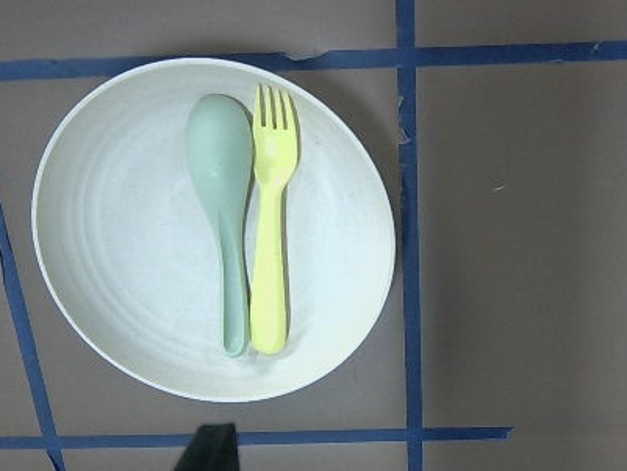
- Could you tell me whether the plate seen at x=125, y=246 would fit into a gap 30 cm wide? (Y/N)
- Y
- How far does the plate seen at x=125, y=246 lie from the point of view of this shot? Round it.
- 43 cm
